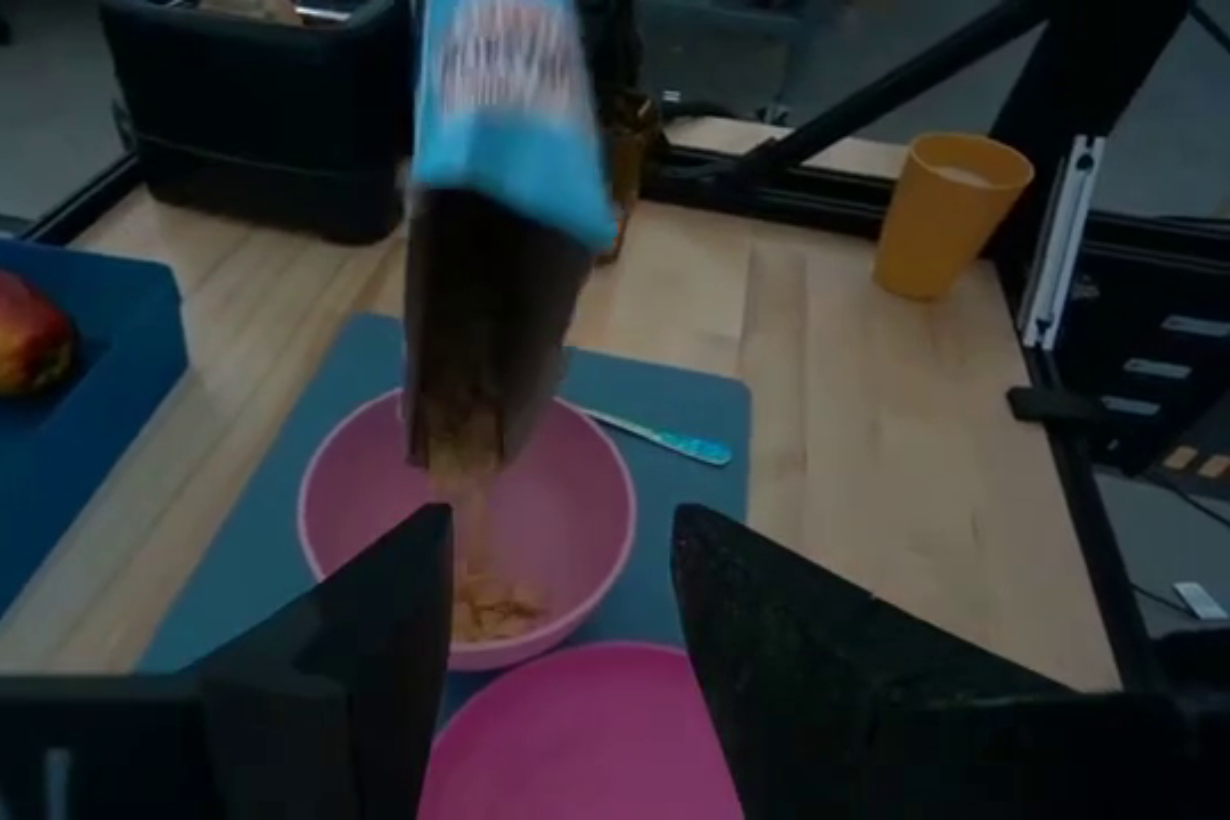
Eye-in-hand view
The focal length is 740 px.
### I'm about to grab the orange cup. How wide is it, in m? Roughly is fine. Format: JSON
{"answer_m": 0.07}

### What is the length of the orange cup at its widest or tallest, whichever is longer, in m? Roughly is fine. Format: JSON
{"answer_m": 0.12}

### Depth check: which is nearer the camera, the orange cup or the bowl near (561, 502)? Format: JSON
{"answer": "bowl"}

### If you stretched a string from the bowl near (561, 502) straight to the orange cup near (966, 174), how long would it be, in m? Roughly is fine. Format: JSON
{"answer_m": 0.42}

